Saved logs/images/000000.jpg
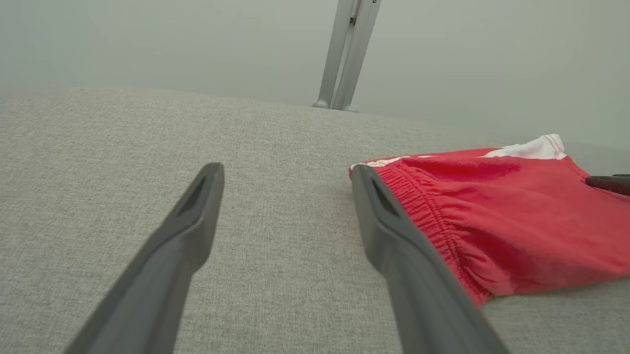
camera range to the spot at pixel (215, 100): 0.396 m.
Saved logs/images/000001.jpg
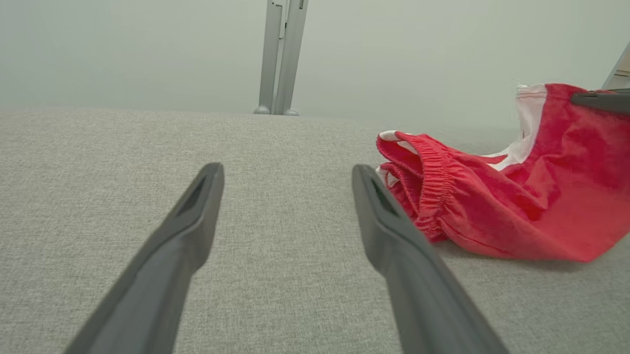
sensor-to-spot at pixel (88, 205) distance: 0.234 m.
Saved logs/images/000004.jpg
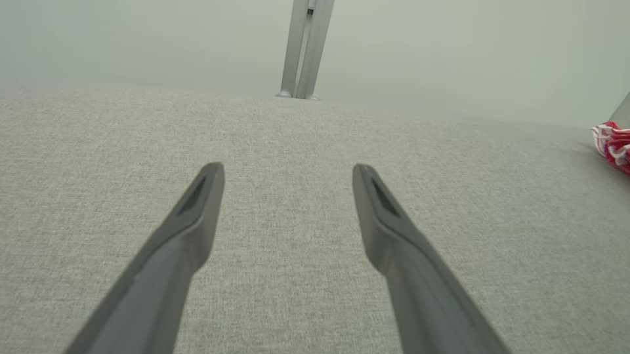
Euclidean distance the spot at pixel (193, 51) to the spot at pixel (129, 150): 0.463 m.
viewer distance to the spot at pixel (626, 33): 0.831 m.
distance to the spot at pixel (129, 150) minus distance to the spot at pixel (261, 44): -0.405 m.
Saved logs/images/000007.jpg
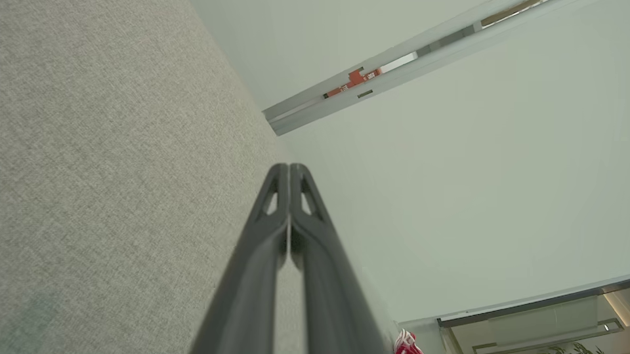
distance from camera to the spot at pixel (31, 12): 0.163 m.
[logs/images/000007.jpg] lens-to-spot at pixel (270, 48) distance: 0.693 m.
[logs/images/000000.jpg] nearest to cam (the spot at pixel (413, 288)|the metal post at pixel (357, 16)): The spot at pixel (413, 288).
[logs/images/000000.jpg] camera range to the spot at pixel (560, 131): 0.873 m.
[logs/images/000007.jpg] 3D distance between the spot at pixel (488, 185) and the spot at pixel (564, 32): 0.390 m.
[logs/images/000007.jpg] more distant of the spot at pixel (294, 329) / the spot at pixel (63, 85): The spot at pixel (294, 329).
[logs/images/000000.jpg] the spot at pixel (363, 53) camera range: 0.691 m.
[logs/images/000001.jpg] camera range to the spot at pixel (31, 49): 0.551 m.
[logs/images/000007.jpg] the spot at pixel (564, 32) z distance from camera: 0.663 m.
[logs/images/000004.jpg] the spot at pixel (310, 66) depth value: 0.714 m.
